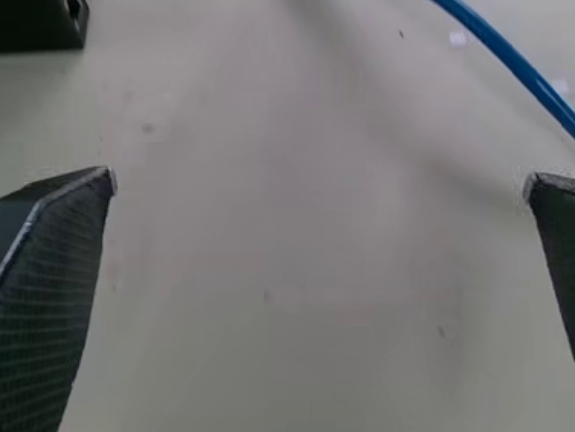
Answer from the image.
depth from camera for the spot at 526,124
About 183 mm.

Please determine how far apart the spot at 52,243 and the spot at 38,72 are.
About 146 mm.

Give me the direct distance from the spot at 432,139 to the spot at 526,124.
About 29 mm.

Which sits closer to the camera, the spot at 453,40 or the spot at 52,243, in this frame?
The spot at 52,243.

